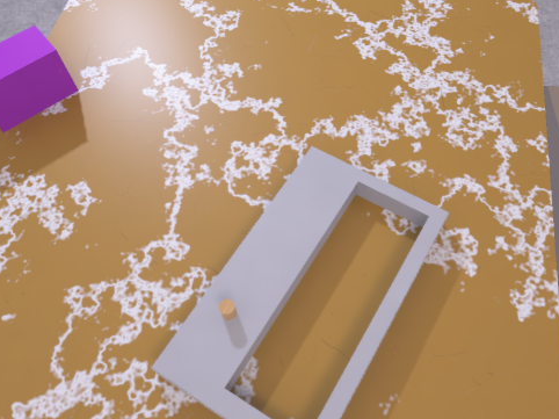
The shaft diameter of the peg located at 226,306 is 8 mm.
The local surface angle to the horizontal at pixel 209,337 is 0°.
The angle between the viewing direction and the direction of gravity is 29°.
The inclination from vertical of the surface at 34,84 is 0°.
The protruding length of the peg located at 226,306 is 10 mm.
